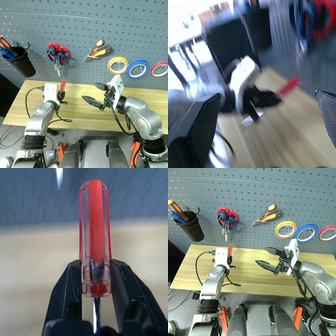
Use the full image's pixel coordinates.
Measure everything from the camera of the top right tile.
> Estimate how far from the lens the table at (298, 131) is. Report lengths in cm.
32.8 cm
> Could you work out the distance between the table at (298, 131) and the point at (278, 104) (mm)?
81 mm
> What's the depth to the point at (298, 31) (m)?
0.339 m
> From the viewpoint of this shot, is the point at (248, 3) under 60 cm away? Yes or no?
Yes
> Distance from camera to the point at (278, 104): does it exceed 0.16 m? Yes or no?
Yes
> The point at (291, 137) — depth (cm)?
32.1 cm
